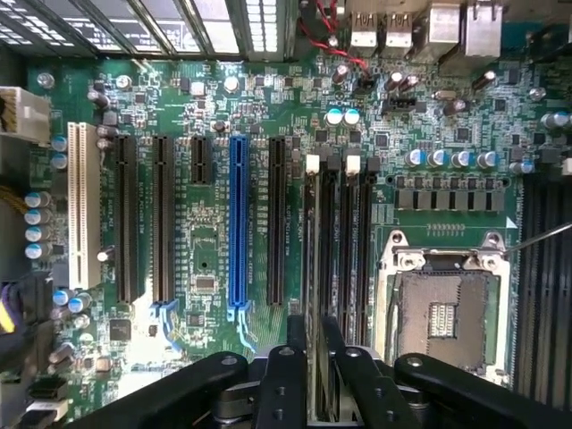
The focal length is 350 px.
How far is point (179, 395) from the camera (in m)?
0.082
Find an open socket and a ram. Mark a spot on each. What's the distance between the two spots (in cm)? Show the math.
Open socket: at (443, 308), depth ≈ 19.8 cm
Ram: at (315, 295), depth ≈ 19.6 cm
Offset across the image ≈ 7.3 cm
Depth offset = 19.8 - 19.6 = 0.2 cm
Total distance = √(offset across the image² + depth offset²) = √(7.3² + 0.2²) = 7.3 cm
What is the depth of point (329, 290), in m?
0.197
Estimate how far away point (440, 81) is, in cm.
19.4
